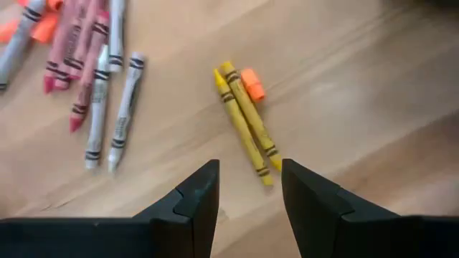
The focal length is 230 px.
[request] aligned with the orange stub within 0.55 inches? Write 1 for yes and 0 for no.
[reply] 0
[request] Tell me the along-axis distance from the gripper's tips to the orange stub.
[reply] around 2.9 inches
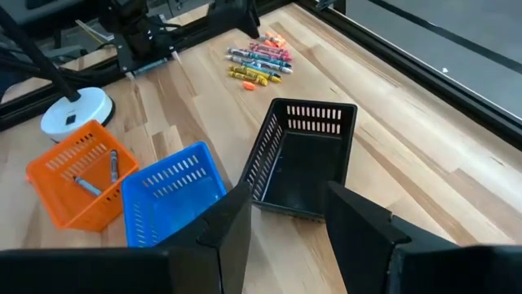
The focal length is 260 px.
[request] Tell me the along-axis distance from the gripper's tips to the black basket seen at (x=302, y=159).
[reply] around 9.3 inches
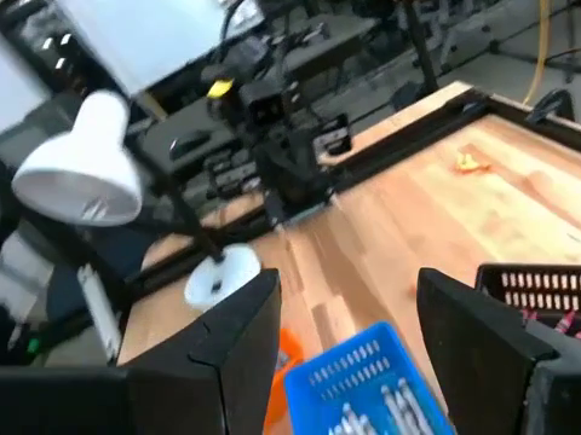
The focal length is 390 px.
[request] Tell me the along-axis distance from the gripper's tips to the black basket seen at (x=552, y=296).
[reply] around 8.3 inches
